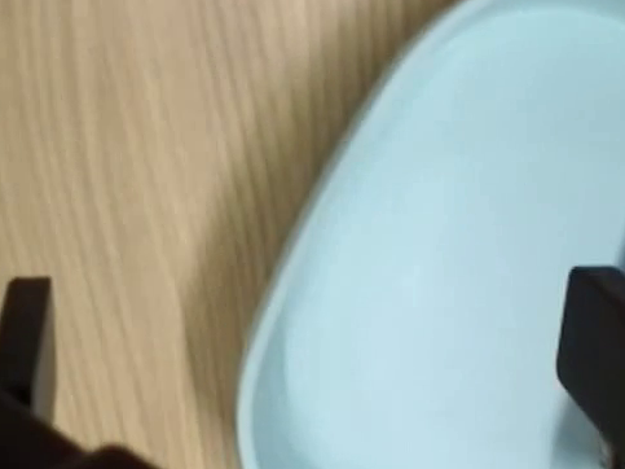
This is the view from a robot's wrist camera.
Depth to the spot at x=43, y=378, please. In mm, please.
Looks like 129 mm.
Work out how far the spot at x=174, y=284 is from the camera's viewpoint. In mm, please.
Close to 259 mm.
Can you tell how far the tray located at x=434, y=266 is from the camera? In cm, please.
It's 27.9 cm away.
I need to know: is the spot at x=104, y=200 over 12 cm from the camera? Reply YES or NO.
YES.
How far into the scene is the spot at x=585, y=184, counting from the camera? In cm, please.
Roughly 28.3 cm.
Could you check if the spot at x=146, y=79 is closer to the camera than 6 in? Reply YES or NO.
NO.
